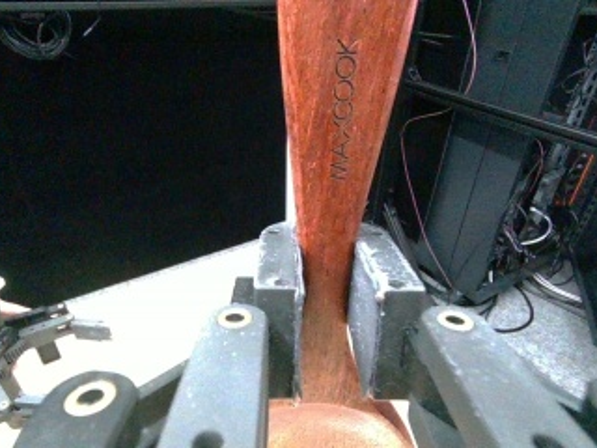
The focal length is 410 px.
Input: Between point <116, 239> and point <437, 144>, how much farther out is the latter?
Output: About 19.0 cm.
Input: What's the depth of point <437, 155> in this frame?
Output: About 133.6 cm.
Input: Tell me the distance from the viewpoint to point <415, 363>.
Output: About 7.6 cm.
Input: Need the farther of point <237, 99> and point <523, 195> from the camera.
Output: Point <523, 195>.
